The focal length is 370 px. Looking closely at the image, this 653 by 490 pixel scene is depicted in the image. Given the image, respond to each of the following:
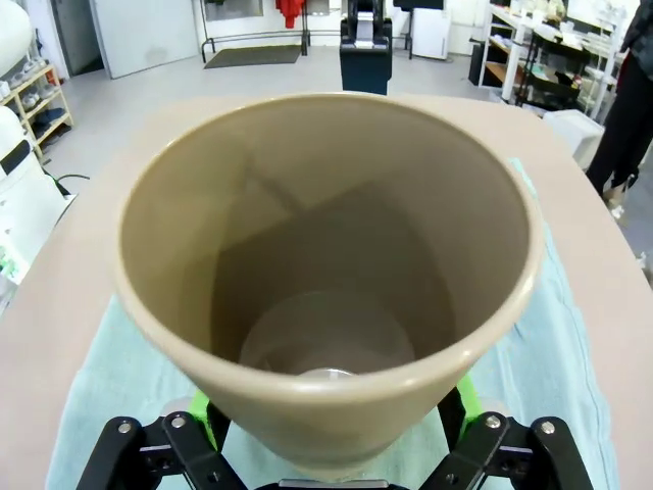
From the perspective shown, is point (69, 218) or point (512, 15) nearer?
point (69, 218)

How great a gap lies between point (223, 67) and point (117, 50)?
53.32 inches

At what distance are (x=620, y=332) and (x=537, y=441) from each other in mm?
226

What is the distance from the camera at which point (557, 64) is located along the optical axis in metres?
1.975

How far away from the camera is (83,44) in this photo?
3647 mm

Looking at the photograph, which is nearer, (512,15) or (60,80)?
(512,15)

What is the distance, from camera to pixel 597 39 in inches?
74.15

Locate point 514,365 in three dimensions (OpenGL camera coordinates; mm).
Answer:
(116, -68, -201)

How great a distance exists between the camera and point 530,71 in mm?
1955

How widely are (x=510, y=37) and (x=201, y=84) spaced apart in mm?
2607

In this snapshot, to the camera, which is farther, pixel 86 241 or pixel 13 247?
pixel 13 247

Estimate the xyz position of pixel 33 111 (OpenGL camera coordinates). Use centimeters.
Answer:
(-228.8, 111.3, -205.7)

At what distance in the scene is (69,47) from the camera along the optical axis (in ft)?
11.312

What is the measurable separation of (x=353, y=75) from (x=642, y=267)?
6.279ft

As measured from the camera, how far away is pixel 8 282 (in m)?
0.428

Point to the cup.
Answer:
[323,277]

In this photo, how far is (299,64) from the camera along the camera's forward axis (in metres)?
3.037

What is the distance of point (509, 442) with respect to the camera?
8.5 centimetres
